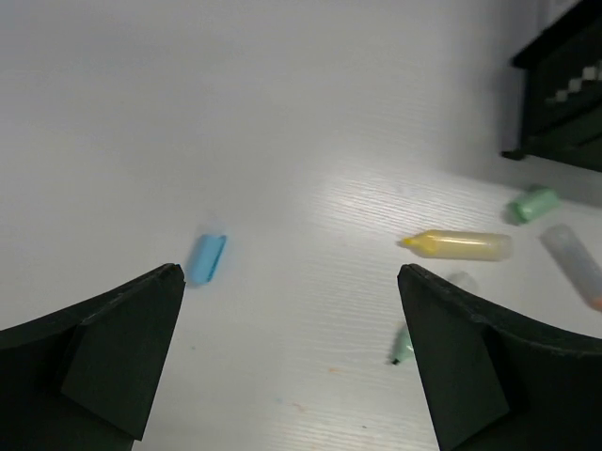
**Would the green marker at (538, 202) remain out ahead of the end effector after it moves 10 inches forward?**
no

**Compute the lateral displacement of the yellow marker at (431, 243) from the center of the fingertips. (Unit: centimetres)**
Maybe 11.7 centimetres to the right.

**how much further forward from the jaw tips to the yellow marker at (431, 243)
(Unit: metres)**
Something like 0.111 metres.

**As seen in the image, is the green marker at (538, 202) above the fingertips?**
Yes.

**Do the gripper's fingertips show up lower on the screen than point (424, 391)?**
No.

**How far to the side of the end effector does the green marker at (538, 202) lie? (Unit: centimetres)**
Just about 22.2 centimetres to the right.

